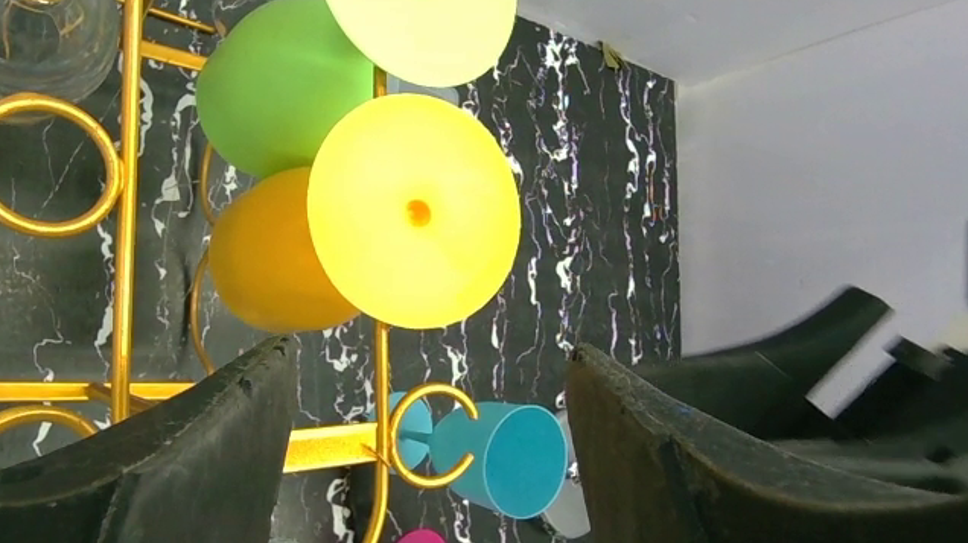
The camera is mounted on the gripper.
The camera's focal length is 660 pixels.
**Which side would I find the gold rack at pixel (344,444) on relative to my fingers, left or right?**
left

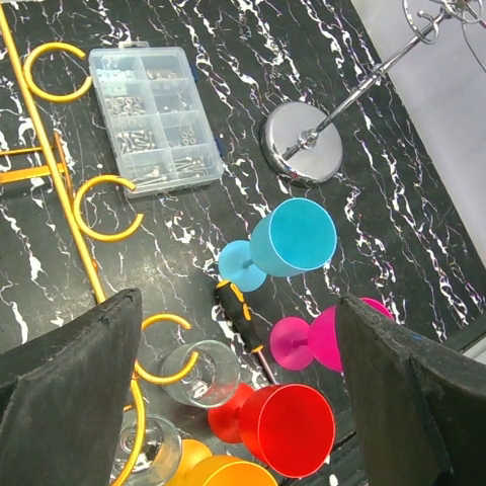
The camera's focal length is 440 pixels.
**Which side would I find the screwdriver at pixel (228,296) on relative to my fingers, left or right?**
left

